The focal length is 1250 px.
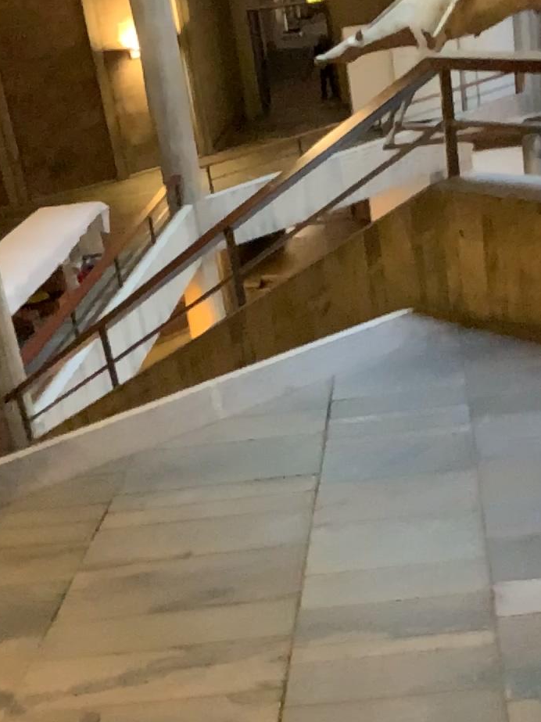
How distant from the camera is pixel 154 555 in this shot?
326 centimetres

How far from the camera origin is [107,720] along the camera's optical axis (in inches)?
103

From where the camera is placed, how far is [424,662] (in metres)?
2.62

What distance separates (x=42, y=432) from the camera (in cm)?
417

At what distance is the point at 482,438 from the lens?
360 cm

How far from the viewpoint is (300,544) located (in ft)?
10.5

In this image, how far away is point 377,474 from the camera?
11.5ft

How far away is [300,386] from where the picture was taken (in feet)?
13.9

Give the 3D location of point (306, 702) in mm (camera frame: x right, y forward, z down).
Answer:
(75, 2554, 698)

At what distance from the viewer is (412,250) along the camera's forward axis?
481 cm
